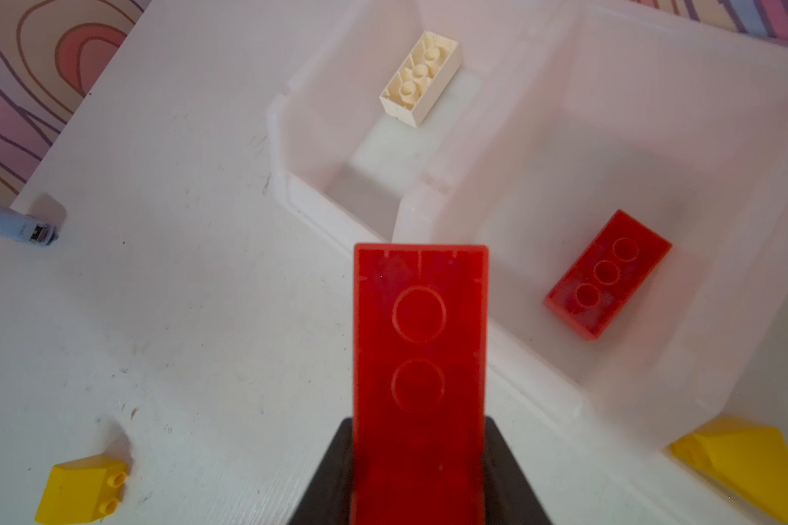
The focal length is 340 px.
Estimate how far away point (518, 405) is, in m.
0.20
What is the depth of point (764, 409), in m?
0.17
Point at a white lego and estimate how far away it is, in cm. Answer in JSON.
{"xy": [421, 81], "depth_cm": 26.1}
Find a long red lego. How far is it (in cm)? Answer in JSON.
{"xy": [419, 378], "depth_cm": 8.4}
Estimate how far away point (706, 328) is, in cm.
12.3
